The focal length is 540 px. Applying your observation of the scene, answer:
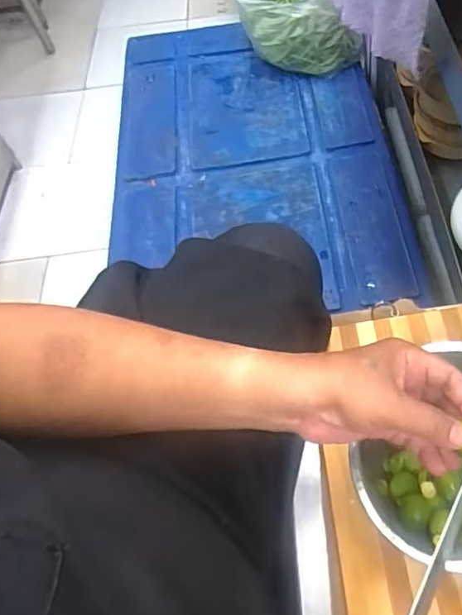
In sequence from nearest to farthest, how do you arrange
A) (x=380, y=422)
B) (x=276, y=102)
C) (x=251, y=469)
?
1. (x=380, y=422)
2. (x=251, y=469)
3. (x=276, y=102)

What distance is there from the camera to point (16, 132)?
83.52 inches

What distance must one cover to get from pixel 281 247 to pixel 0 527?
346 mm

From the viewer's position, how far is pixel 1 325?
16.39 inches

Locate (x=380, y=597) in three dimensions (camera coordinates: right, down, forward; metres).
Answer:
(0.132, 0.235, 0.471)

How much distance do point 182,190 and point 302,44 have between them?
44.0 cm

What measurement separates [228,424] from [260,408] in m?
0.03

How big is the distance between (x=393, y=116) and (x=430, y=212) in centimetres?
30.3

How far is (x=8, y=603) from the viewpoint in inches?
9.88

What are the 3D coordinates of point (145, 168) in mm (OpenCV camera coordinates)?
(-166, -310, 1163)

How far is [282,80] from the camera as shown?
3.943ft

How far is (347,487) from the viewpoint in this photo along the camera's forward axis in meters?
0.51

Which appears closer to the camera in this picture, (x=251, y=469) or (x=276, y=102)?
(x=251, y=469)

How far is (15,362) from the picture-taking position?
1.329 feet

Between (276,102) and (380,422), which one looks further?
(276,102)

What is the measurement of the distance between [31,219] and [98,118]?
1.549ft

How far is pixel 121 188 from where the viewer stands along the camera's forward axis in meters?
1.18

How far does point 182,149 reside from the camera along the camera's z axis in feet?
3.89

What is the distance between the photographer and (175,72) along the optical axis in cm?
129.0

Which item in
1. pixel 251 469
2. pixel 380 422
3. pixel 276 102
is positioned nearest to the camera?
pixel 380 422

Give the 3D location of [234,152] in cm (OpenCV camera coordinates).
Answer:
(1.9, -34.9, 114.7)

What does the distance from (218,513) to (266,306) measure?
184 millimetres
